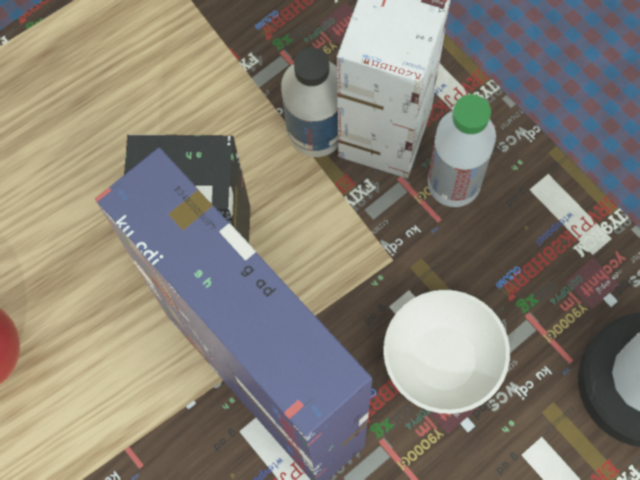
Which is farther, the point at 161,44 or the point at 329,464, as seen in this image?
the point at 161,44

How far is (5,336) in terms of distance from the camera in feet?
3.132

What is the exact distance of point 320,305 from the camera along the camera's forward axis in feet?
3.337

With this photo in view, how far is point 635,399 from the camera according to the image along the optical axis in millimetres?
925

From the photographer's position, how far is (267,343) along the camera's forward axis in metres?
0.690

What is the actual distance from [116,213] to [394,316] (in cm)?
33.5

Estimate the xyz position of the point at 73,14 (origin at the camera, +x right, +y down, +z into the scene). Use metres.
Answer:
(-0.246, -0.225, 1.116)

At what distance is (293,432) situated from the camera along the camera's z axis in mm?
729

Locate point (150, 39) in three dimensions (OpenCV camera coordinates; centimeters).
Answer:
(-16.7, -19.8, 110.6)

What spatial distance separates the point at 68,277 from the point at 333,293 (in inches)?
9.63

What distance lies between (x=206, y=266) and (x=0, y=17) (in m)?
1.253

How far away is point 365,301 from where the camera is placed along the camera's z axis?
1.018m

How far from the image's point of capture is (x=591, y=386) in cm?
95.4

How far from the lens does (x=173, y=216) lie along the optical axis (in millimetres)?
717

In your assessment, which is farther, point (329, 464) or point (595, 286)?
point (595, 286)

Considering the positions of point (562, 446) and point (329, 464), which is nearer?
point (329, 464)

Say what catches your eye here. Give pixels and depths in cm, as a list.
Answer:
- box (388, 80): 87.7 cm

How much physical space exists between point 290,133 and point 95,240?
20.7 cm
